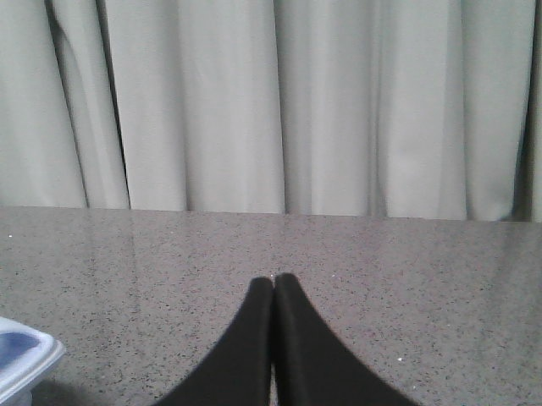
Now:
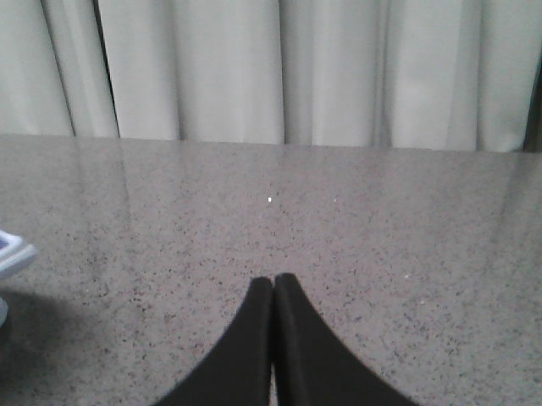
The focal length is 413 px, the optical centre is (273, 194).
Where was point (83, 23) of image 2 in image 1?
[101, 108]
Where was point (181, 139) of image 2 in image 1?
[188, 209]
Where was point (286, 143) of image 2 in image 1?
[287, 213]
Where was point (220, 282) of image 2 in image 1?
hidden
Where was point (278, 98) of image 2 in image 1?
[279, 172]
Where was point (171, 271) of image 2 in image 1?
[180, 355]
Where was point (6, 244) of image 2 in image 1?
[38, 342]
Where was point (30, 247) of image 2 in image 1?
[60, 344]
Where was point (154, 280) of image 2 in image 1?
[164, 365]
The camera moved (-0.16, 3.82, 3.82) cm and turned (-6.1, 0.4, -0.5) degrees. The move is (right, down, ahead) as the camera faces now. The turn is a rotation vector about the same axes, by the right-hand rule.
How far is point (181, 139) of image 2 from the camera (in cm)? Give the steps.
In image 1: (188, 209)
Lens distortion: small
With the camera's turn undone = (188, 209) rotated by (6.1, -0.4, 0.5) degrees = (185, 164)
Shift in y = 164 - 139 = 25 px
Pixels from centre = 164 - 194 = -30 px
Depth = (focal length * move down - pixels from centre * move ahead) / shift = (413 * 3.82 - (-30) * 3.82) / 25 = (1577.66 - (-114.6)) / 25 = 1692.26 / 25 = 67.7 cm
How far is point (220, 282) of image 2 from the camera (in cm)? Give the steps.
In image 1: hidden, so can't triangulate
Depth by eye: about 32.6 cm
